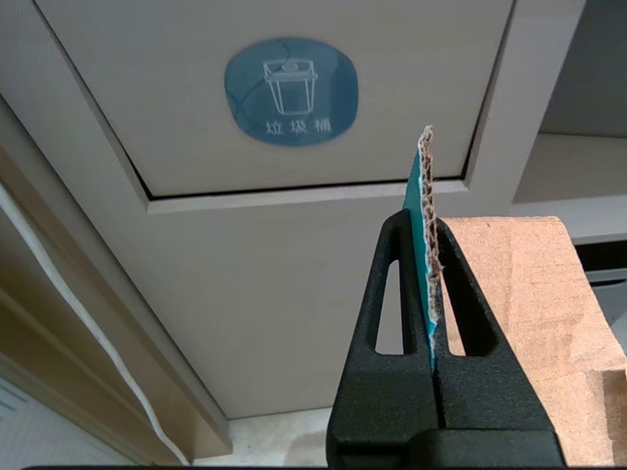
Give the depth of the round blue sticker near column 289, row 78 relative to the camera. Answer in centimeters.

31.8 cm

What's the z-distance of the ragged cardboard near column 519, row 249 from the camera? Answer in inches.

6.2 in

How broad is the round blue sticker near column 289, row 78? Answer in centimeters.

10.0 cm

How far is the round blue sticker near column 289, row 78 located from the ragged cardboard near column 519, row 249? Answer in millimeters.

234 mm

